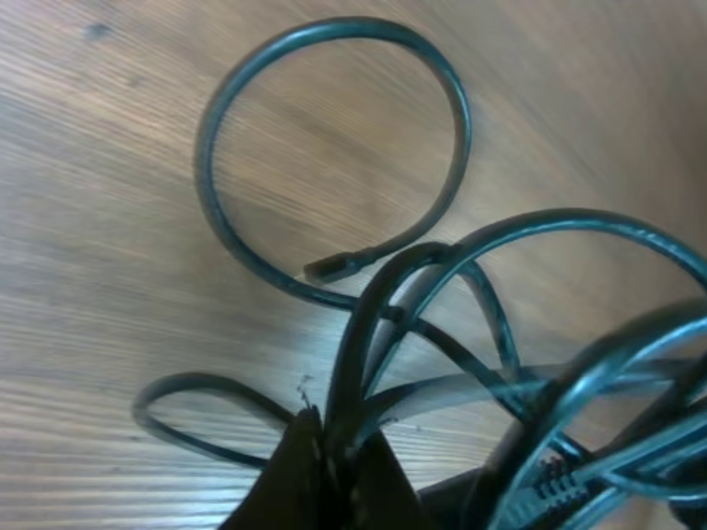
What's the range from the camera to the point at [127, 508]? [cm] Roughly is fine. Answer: 26
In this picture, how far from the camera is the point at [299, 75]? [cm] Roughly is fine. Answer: 27
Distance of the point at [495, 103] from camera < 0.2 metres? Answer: nope
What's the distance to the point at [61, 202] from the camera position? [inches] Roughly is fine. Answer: 8
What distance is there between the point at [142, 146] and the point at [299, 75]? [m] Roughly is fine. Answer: 0.10
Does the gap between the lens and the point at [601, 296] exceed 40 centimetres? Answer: yep
